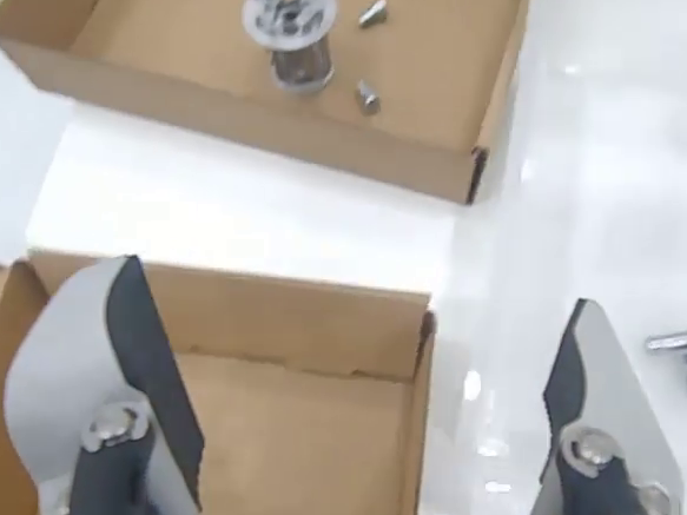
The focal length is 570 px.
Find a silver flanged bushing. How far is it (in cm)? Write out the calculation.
Location: (289, 12)
Edges: (245, 29), (327, 36)
Size in the image = √((327 - 245)² + (36 - 29)²) = 82 px
True size ≈ 4.9 cm
Depth = focal length × true size / size in the image = 570 × 4.9 / 82 = 34.1 cm
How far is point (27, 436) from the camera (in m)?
0.09
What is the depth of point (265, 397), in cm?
32.3
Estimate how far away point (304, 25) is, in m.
0.33
